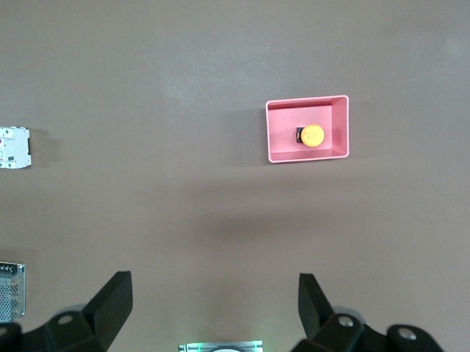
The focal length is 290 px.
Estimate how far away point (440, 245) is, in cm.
60.7
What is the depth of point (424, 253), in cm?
61.1
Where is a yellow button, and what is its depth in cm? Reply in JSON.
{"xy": [312, 136], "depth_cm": 48.9}
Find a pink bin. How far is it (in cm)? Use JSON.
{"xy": [325, 111], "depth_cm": 56.1}
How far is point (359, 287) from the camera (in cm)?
62.7
